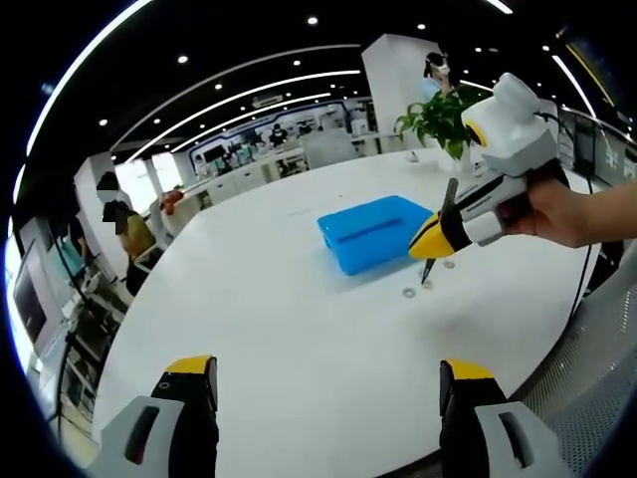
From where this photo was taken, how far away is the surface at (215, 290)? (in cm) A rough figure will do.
Depth: 35 cm.
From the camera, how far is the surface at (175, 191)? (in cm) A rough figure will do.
Looks like 237 cm.
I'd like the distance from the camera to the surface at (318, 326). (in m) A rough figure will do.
The camera is 0.24 m from the surface at (318, 326).
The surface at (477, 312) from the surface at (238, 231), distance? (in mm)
About 583 mm apart.
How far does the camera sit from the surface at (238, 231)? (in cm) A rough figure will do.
Estimated at 56 cm.
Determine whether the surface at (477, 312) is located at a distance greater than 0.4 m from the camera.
no
